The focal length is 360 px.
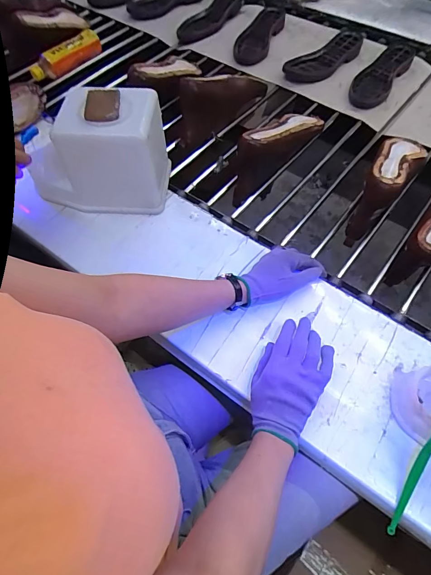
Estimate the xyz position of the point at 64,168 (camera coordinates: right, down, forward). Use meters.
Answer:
(-0.250, -0.198, 0.598)

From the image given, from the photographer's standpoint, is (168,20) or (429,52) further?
(168,20)

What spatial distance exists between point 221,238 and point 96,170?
0.773ft

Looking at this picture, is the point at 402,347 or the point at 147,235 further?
the point at 147,235

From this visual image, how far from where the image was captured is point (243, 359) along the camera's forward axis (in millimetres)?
524

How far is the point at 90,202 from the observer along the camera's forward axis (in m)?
0.642

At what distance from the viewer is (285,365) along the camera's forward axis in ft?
1.490

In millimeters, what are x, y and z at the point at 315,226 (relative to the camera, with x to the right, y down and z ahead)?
(253, -156, 913)

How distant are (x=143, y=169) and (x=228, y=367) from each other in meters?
0.336

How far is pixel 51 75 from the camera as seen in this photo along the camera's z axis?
940 millimetres

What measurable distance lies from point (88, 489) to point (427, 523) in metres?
0.431

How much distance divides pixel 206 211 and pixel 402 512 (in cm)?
53.4

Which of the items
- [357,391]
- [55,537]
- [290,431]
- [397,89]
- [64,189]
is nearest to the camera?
[55,537]

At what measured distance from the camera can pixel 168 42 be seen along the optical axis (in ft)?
3.416

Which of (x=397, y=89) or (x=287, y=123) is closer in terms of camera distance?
(x=287, y=123)

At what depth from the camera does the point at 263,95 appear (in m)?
0.902

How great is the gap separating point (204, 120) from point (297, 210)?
327 millimetres

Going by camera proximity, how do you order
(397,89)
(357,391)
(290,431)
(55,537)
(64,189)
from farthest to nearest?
(397,89) > (64,189) > (357,391) > (290,431) > (55,537)

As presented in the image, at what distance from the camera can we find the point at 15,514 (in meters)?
0.162

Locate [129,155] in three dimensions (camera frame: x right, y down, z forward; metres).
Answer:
(-0.133, -0.204, 0.557)

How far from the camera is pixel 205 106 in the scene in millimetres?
809

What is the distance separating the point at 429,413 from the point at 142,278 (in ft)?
1.308

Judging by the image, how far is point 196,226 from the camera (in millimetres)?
645
